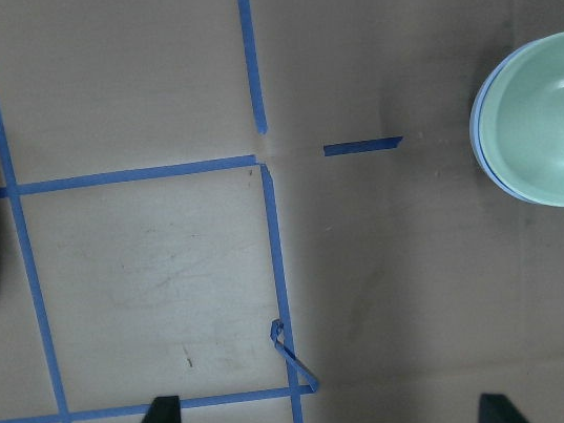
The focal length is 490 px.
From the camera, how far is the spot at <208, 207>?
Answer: ~467 millimetres
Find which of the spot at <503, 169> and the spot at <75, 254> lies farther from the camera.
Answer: the spot at <75, 254>
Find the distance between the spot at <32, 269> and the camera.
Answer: ~480 millimetres
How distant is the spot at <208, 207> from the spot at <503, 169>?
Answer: ~267 millimetres
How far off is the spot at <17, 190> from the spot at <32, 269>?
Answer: ~78 millimetres
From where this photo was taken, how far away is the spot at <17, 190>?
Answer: ~467 millimetres
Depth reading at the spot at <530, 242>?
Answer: ~468 millimetres
